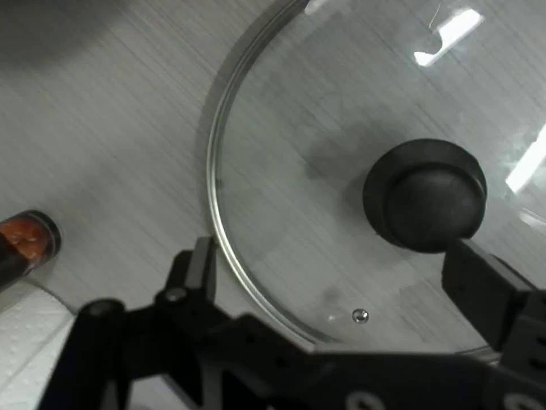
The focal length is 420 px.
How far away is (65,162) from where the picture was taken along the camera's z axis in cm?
29.1

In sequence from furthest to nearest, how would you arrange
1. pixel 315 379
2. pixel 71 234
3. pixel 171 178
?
pixel 71 234, pixel 171 178, pixel 315 379

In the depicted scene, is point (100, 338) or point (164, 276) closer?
point (100, 338)

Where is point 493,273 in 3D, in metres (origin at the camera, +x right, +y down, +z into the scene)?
(0.069, 0.021, 0.134)

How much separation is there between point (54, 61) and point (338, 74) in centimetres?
18.6

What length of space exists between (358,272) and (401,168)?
0.090m

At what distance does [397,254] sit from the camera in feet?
0.888

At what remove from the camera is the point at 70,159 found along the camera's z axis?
0.289 meters

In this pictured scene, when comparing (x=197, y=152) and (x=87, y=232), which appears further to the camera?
(x=87, y=232)

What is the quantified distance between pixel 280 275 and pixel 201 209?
0.071m

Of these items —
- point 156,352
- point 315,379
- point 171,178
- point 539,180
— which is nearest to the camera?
point 315,379

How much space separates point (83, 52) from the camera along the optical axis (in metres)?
0.266

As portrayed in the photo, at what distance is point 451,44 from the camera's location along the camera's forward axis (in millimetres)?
232

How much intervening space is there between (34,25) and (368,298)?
0.284 m

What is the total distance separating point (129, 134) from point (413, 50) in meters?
0.183

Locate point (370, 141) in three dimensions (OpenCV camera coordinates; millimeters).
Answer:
(58, -38, 253)

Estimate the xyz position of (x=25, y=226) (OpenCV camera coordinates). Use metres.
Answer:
(-0.161, 0.014, 0.263)

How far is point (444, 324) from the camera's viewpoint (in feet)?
0.914

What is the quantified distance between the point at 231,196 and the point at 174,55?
9.6 centimetres

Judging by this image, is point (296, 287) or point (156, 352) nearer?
point (156, 352)

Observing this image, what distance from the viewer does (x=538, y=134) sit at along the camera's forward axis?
23.8cm

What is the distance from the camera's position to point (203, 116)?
10.44 inches

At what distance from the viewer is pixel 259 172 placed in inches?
10.61
